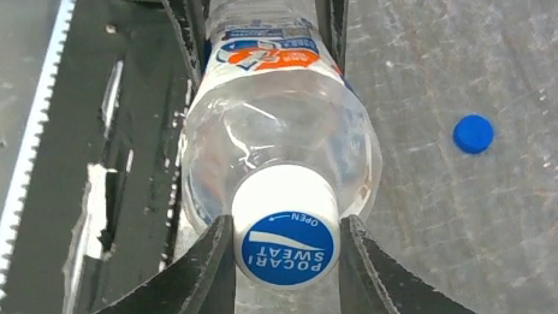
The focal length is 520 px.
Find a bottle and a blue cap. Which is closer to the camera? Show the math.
Bottle: at (280, 165), depth ≈ 14.6 cm
Blue cap: at (472, 132), depth ≈ 41.0 cm
Compare the depths: 14.6 < 41.0
Closer to the camera: bottle
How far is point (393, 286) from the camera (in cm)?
9.1
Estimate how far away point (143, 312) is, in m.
0.082
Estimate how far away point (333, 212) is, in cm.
14.0
